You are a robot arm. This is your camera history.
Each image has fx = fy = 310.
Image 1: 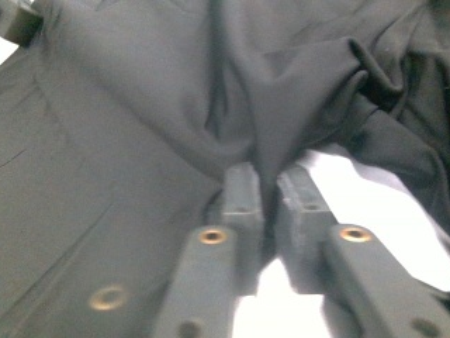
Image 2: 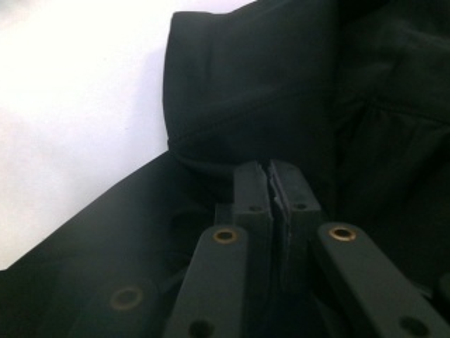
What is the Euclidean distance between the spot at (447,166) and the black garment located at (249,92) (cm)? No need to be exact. roughly 9 cm
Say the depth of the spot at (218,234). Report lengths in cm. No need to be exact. roughly 8 cm
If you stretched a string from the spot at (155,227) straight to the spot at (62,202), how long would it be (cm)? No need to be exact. roughly 6 cm
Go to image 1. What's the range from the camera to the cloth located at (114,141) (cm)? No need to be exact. roughly 14 cm
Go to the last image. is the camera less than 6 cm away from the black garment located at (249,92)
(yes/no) no
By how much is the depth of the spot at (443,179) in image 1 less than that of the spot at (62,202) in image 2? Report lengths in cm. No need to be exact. 5 cm
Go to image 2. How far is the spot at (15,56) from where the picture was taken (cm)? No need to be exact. roughly 20 cm
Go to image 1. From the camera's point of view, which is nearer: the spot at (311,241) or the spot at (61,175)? the spot at (311,241)
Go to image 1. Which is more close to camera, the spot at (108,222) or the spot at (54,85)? the spot at (108,222)
